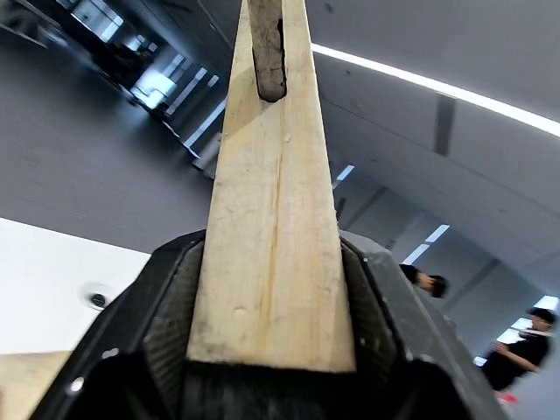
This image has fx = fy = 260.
Please tell me the depth of the leg at 272,219 as seen from the camera. Give it in centimetres.
7.9 centimetres
So which is further, point 234,82 or point 374,279?
point 234,82
Guess how far point 358,283 is from the lens. Give it in centimetres.
6.4 centimetres
